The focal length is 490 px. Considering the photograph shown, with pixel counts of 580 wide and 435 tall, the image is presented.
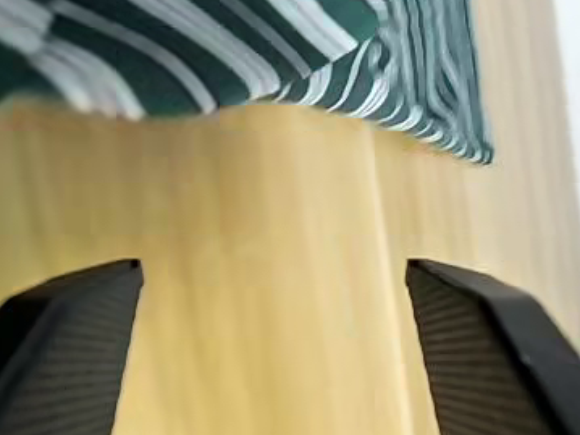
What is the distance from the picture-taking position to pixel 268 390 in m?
0.177

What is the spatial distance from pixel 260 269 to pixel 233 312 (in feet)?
0.069

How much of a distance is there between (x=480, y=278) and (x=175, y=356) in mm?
92

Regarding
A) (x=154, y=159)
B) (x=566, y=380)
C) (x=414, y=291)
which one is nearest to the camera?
(x=566, y=380)

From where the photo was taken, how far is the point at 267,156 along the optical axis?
0.185 meters

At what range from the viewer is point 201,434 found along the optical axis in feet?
0.486

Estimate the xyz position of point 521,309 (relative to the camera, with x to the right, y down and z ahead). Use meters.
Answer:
(0.032, 0.013, 0.073)

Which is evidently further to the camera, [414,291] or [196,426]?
[196,426]

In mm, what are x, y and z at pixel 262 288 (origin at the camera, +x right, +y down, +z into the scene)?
(-10, 26, 179)

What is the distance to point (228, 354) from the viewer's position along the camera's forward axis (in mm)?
162

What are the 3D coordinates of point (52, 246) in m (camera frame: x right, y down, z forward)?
(-0.058, 0.007, 0.114)

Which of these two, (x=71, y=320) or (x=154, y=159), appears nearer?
(x=71, y=320)

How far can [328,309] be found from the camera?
8.32 inches

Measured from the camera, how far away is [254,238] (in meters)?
0.177

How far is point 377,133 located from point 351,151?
29mm

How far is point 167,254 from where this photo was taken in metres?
0.143

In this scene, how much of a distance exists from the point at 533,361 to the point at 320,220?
14.9 centimetres

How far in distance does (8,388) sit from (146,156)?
9.2 centimetres

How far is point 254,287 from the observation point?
175 mm

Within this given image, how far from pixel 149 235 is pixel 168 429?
5.7cm

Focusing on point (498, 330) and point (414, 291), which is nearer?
point (498, 330)

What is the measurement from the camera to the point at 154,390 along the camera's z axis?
0.135 metres

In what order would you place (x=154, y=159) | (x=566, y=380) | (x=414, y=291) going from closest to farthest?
(x=566, y=380) < (x=414, y=291) < (x=154, y=159)
